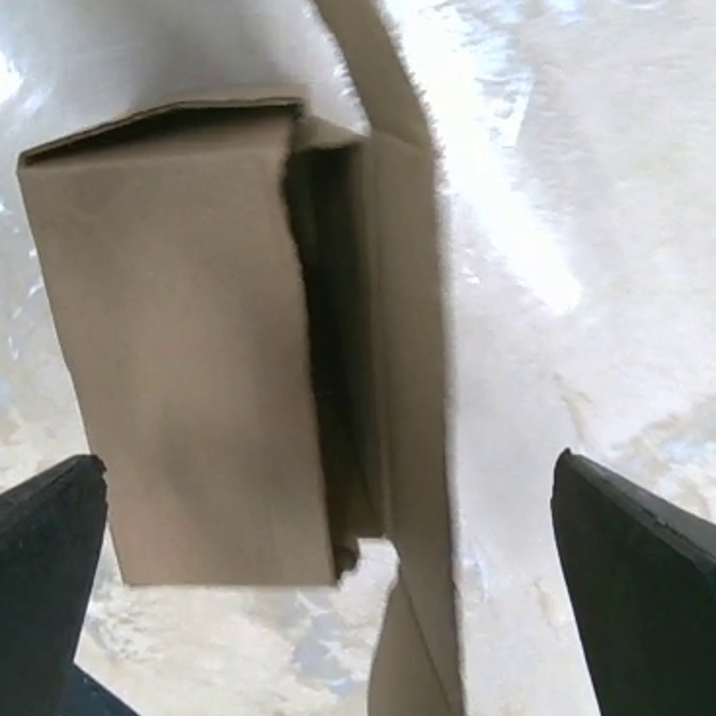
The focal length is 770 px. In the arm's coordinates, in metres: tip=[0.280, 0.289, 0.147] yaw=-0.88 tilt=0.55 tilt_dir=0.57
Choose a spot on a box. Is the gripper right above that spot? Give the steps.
Box: at (237, 248)
Spot straight below the gripper: (319, 420)
Gap right in the image: about -0.016 m
Gap up in the image: about 0.038 m
Image right, in the arm's axes = (cos(yaw), sin(yaw)) = (cos(-0.88), sin(-0.88)) = (0.637, -0.771)
Image up, in the arm's axes = (-sin(yaw), cos(yaw)) = (0.771, 0.637)
Move = gap right * image right + gap up * image up = -0.016 * (0.637, -0.771) + 0.038 * (0.771, 0.637) = (0.019, 0.037) m
Target = tip + move = (0.280, 0.289) + (0.019, 0.037) = (0.299, 0.326) m
Length of the move = sqrt(0.019^2 + 0.037^2) = 0.042 m
Lined up (within 0.02 m)? 0.042 >= 0.02, so no
